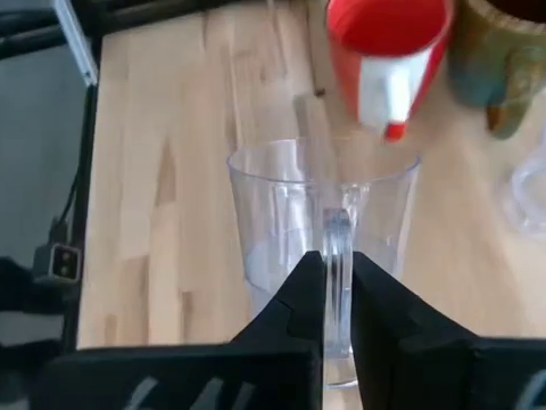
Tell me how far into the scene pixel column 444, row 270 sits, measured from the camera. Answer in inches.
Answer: roughly 10.9 inches
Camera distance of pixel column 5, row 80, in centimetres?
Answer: roughly 69.4 centimetres
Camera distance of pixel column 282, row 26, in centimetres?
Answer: roughly 60.5 centimetres
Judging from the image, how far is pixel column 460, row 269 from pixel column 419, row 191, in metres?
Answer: roughly 0.072 metres
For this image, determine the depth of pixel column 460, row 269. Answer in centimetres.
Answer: roughly 27.5 centimetres
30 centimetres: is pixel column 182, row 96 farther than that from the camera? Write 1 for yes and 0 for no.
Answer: 1
